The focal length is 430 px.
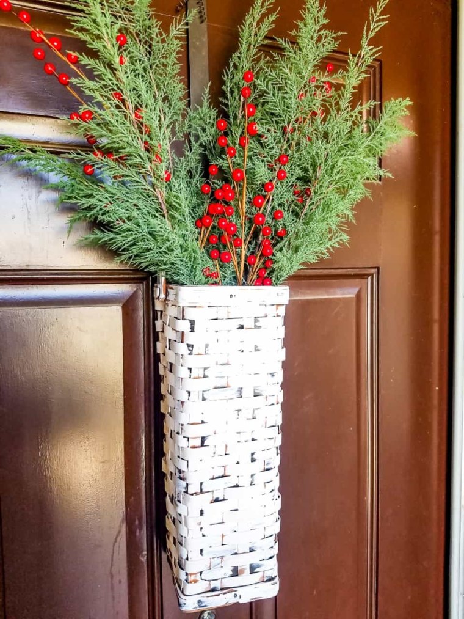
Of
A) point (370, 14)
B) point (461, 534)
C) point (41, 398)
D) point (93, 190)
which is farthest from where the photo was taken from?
point (461, 534)

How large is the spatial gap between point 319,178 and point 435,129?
38 centimetres

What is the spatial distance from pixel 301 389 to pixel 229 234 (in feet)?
1.00

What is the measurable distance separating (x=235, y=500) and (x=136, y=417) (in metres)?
0.19

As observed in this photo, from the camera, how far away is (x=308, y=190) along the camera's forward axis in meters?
0.52

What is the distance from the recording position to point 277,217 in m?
0.50

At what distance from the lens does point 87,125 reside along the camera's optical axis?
0.42 metres

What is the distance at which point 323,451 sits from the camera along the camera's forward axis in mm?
690

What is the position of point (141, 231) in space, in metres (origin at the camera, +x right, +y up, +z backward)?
(-0.09, 0.08, -0.45)

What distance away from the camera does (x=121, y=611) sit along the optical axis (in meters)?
0.58

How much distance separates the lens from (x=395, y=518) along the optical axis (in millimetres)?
753

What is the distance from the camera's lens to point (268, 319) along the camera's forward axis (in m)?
0.47

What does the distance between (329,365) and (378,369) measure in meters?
0.10

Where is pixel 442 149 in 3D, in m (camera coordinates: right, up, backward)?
(0.36, 0.28, -0.75)

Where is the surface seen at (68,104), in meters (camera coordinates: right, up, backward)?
(-0.20, 0.25, -0.52)

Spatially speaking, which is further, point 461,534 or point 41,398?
point 461,534

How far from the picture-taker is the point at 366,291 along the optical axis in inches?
28.2

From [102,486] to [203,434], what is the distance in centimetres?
21

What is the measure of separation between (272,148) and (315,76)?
90 mm

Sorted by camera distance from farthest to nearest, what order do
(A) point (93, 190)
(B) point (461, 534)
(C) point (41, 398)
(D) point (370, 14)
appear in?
(B) point (461, 534) > (D) point (370, 14) > (C) point (41, 398) > (A) point (93, 190)

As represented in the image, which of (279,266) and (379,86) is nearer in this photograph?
(279,266)

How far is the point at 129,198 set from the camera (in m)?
0.45

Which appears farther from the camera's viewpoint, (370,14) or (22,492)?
(370,14)
